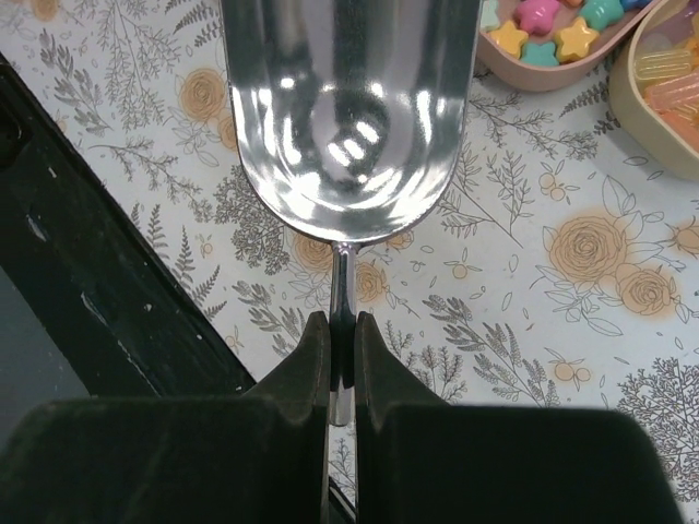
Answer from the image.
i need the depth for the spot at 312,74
11.4 centimetres
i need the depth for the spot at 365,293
29.8 centimetres
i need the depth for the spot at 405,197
11.7 centimetres
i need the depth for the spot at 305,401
7.6 centimetres
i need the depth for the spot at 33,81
36.6 centimetres
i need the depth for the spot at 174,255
33.7 centimetres
